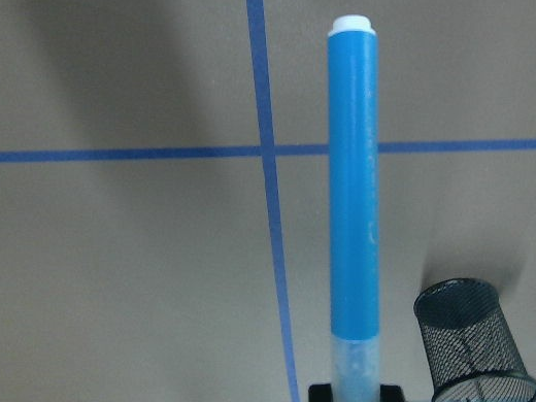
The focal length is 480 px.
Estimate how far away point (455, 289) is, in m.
0.446
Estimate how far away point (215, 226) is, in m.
0.399
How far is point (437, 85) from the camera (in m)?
0.323
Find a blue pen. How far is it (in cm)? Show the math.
Location: (353, 38)
Edge pixels: (330, 209), (378, 208)
Size in the image = √((378 − 330)² + (209 − 208)²) = 48 px
Real size ≈ 1.3 cm
Distance from the camera = focal length × real size / size in the image = 480 × 1.3 / 48 = 13.0 cm
